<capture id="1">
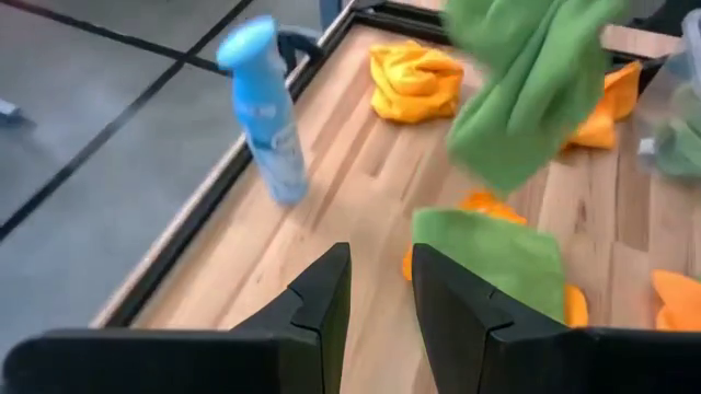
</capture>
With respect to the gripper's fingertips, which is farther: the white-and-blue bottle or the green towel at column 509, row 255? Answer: green towel
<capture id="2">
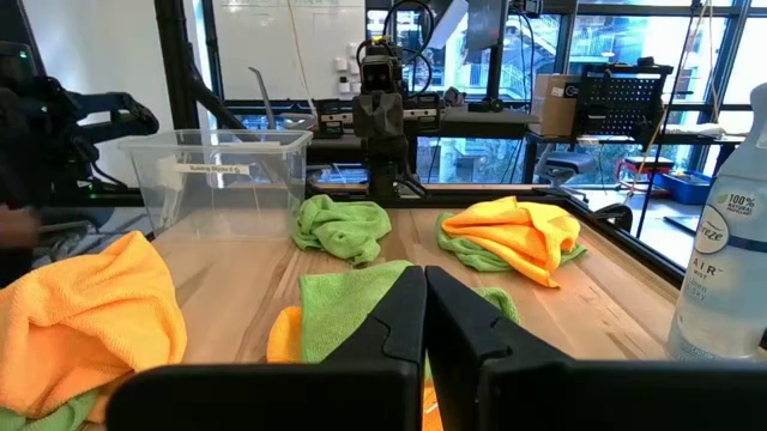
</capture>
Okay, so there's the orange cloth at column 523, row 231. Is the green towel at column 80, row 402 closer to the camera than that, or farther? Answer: closer
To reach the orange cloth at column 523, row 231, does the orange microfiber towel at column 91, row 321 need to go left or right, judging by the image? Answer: right
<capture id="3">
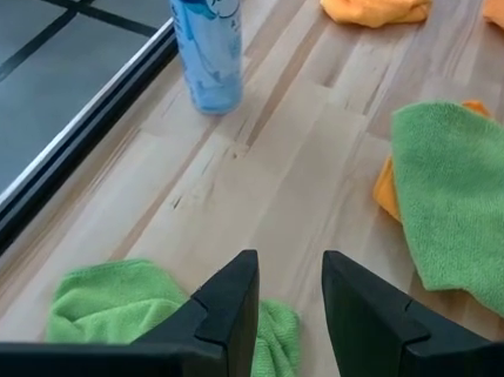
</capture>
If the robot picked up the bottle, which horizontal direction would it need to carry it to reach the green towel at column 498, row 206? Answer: right
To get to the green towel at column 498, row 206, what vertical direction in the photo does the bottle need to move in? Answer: down
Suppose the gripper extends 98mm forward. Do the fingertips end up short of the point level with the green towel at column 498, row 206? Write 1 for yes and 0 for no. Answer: 1
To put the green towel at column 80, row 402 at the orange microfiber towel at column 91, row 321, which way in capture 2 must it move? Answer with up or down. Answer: up
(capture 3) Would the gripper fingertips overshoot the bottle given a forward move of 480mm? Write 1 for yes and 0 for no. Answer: 1
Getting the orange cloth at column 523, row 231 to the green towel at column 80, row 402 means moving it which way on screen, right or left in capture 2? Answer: left
